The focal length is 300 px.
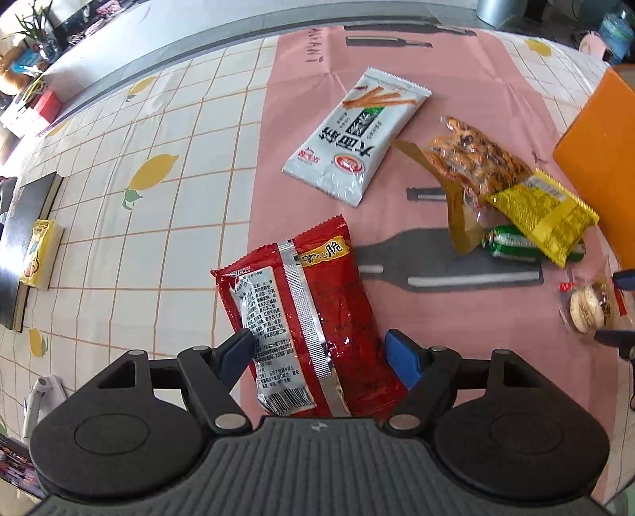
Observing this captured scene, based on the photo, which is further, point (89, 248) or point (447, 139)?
point (89, 248)

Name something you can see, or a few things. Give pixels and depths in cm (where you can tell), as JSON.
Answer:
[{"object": "white stick-snack pack", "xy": [357, 134], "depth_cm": 20.5}, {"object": "yellow packet", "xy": [40, 254]}, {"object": "yellow pack", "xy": [544, 216], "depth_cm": 14.7}, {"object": "red snack bag", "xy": [305, 313], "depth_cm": 13.6}]

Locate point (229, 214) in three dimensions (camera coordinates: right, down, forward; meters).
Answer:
(-0.064, -0.036, 0.207)

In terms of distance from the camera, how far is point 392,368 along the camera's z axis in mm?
130

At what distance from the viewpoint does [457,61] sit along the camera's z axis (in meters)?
0.24

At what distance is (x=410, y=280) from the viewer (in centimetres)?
17.7

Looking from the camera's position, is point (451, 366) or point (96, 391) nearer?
point (96, 391)

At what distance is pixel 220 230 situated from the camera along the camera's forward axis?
204mm

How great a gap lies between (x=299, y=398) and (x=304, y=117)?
0.21 metres

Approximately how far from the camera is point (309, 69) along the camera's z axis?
9.77 inches

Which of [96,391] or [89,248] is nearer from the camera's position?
[96,391]

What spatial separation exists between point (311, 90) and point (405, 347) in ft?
0.76

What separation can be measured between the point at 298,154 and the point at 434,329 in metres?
0.15

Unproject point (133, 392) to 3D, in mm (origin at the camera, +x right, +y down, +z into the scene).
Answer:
(-50, 35, 63)

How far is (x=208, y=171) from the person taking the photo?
0.22 meters

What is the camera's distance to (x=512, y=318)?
16.1cm

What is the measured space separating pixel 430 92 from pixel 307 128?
11.5 cm

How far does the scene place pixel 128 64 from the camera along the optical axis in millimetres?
1087
